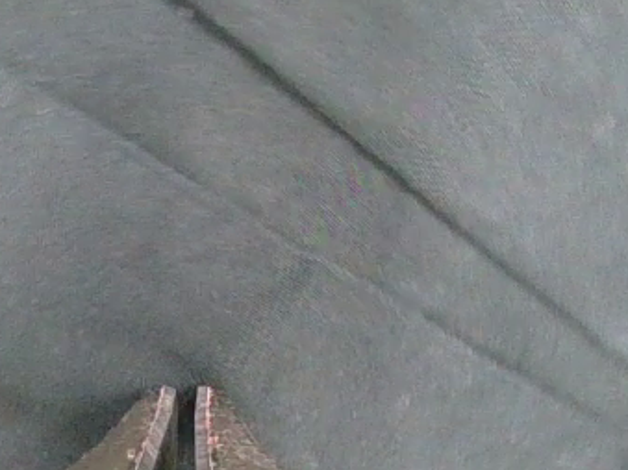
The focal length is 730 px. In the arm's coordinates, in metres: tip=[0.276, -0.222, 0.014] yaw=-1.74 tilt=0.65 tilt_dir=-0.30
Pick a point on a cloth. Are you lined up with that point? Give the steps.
Cloth: pixel (210, 126)
Going straight down, the gripper lands at: (186, 400)
Error right in the picture ≈ 0.006 m
Error up in the picture ≈ 0.055 m
Picture right, in the arm's axes = (cos(yaw), sin(yaw)) = (cos(-1.74), sin(-1.74)) = (-0.168, -0.986)
Picture up, in the arm's axes = (-sin(yaw), cos(yaw)) = (0.986, -0.168)
Move = error right × picture right + error up × picture up = 0.006 × (-0.168, -0.986) + 0.055 × (0.986, -0.168) = (0.053, -0.015) m
Goal = tip + move = (0.276, -0.222) + (0.053, -0.015) = (0.329, -0.237) m
Length of the move = √(0.053² + (-0.015)²) = 0.055 m
Lined up (within 0.02 m)? 0.055 ≥ 0.02, so no
